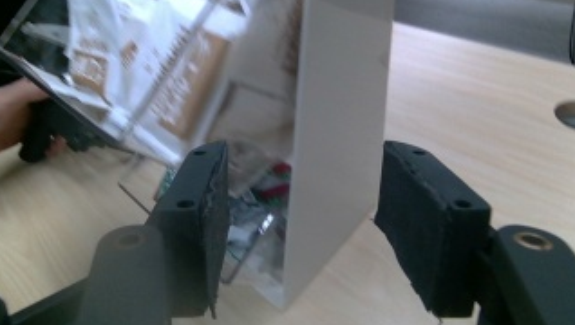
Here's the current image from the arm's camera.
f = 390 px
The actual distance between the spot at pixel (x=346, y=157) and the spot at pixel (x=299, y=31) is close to 105 mm.
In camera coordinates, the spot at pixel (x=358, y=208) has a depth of 320 mm.
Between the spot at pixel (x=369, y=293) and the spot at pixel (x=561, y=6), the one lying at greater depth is the spot at pixel (x=561, y=6).
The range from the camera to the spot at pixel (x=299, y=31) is 176 mm.
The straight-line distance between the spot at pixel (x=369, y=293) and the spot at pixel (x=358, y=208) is 65 mm.
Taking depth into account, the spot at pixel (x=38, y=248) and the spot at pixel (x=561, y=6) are 1834 mm apart.
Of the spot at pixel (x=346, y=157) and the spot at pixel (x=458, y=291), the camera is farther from the spot at pixel (x=346, y=157).
